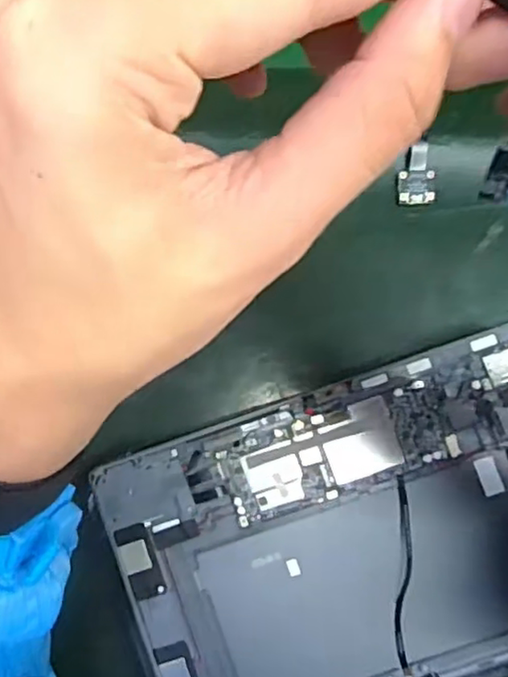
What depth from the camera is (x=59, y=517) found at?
0.199m

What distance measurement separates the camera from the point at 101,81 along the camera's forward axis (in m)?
0.107

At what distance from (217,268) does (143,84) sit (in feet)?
0.139

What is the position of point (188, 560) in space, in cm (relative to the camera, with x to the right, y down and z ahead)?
(-3.6, 12.2, 33.3)

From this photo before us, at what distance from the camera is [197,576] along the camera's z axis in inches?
13.12

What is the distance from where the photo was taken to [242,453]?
1.136ft

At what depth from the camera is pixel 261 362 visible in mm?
395

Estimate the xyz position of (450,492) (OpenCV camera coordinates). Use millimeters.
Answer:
(104, 85, 355)

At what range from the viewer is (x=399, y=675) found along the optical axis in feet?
1.095

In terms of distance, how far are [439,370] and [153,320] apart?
255 millimetres

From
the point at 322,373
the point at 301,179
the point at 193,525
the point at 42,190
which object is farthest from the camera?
the point at 322,373

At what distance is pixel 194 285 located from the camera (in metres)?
0.140

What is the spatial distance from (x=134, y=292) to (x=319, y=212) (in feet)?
0.143

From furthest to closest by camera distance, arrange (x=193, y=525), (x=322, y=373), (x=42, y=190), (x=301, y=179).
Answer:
(x=322, y=373) → (x=193, y=525) → (x=301, y=179) → (x=42, y=190)

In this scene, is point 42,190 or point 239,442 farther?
point 239,442

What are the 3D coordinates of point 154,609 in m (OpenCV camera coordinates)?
(-0.054, 0.148, 0.327)

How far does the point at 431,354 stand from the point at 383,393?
3.4 cm

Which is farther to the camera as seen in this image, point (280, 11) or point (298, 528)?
point (298, 528)

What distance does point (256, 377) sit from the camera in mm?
395

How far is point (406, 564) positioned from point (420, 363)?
0.110 metres

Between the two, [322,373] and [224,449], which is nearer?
[224,449]

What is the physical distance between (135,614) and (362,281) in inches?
9.36

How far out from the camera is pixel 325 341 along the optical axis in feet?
1.308
